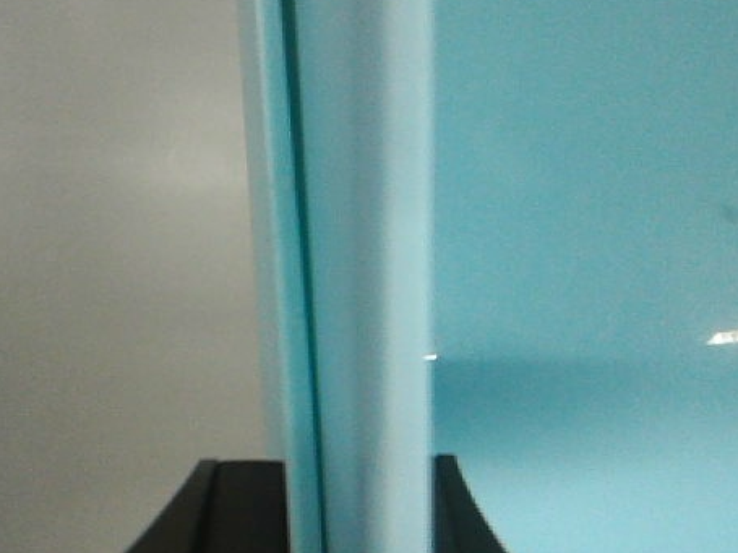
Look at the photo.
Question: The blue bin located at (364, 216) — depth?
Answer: 0.074 m

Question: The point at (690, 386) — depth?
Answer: 0.209 m

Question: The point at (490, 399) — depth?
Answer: 0.200 m

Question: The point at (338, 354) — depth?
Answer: 0.085 m

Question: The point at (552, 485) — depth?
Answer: 0.206 m

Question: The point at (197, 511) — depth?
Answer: 0.094 m

